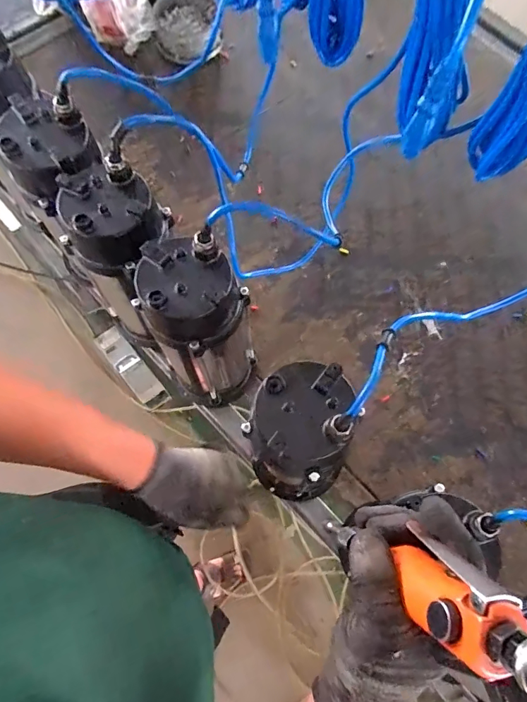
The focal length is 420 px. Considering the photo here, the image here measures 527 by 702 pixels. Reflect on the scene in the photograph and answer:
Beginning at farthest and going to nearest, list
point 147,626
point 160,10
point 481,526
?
1. point 160,10
2. point 481,526
3. point 147,626

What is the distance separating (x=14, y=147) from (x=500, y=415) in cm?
83.2

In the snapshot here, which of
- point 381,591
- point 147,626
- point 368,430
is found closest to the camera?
point 381,591

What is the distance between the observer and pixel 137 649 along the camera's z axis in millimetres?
295

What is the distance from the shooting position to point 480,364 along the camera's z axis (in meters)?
0.761

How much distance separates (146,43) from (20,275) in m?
1.134

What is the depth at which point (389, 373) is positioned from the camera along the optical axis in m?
0.723

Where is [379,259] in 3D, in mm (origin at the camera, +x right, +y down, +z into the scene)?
(227, -166, 833)

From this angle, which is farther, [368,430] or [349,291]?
[349,291]

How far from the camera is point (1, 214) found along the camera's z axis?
1.225 m

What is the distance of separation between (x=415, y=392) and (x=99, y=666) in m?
0.604

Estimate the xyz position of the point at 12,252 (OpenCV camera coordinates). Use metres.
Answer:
(-1.005, -0.371, 1.842)

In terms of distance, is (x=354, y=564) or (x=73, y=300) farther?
(x=73, y=300)

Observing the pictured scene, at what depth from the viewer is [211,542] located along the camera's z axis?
4.333ft

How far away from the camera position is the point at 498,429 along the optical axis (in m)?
0.711

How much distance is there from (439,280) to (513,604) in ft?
2.302

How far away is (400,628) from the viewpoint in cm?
21.5

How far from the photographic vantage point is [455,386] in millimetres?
732

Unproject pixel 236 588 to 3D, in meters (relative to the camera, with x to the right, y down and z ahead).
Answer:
(-0.085, 0.763, 1.252)

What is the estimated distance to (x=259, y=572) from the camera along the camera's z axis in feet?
4.242

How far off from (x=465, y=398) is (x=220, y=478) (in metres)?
0.476

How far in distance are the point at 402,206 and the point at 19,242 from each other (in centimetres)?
158.2

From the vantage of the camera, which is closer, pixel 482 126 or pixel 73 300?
pixel 482 126
